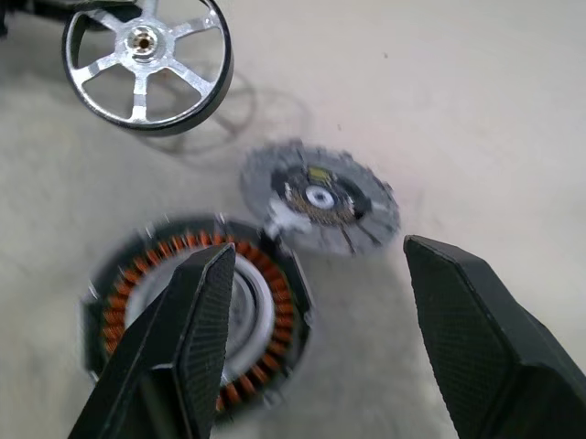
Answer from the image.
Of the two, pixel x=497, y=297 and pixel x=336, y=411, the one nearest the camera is pixel x=497, y=297.
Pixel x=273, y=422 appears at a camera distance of 144 millimetres.
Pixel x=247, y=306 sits 160 millimetres from the camera.
